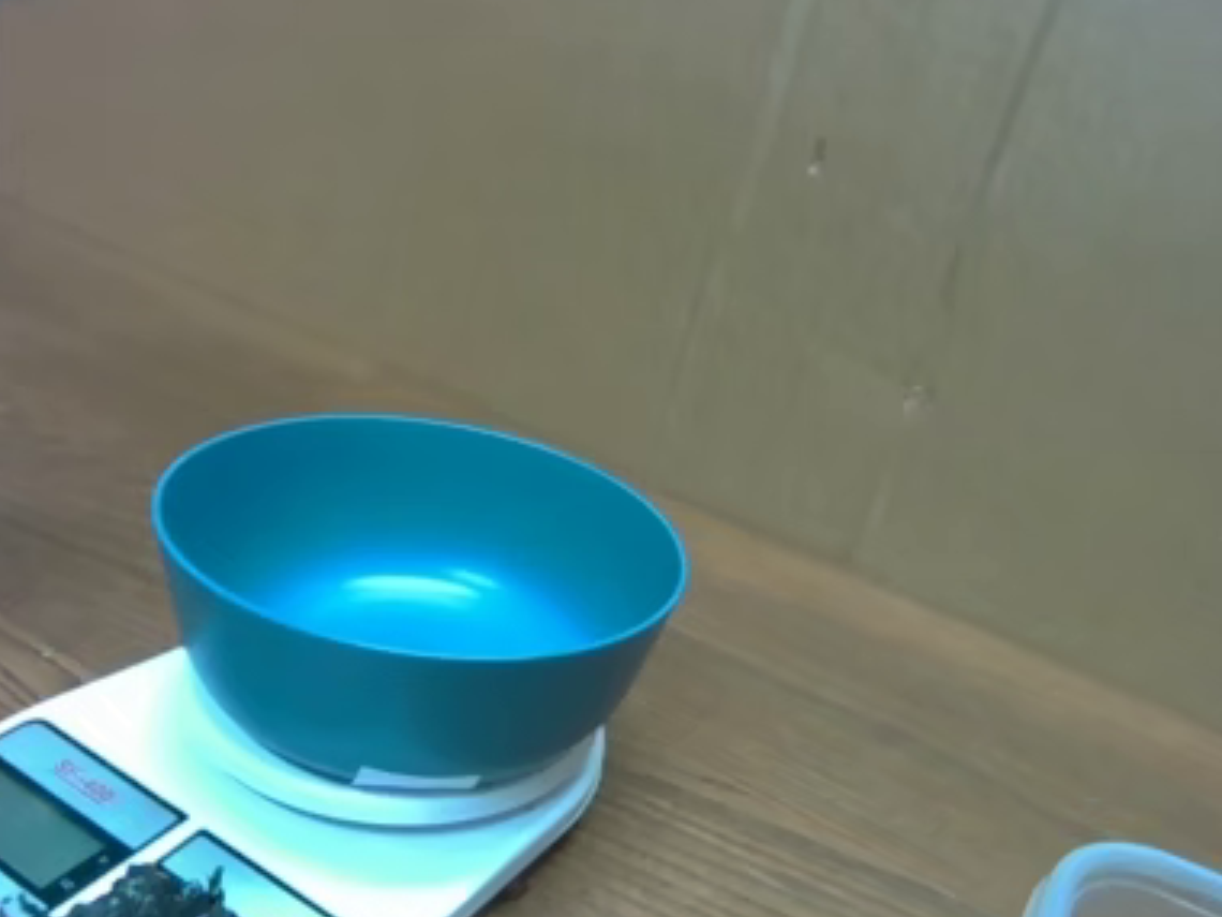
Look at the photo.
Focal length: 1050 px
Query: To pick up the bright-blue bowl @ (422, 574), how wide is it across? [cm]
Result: I'd estimate 15.1 centimeters.
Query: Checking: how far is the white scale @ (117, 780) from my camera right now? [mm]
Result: That's 311 millimeters.
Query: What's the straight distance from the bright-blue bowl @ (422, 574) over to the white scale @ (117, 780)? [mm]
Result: The distance is about 133 millimeters.
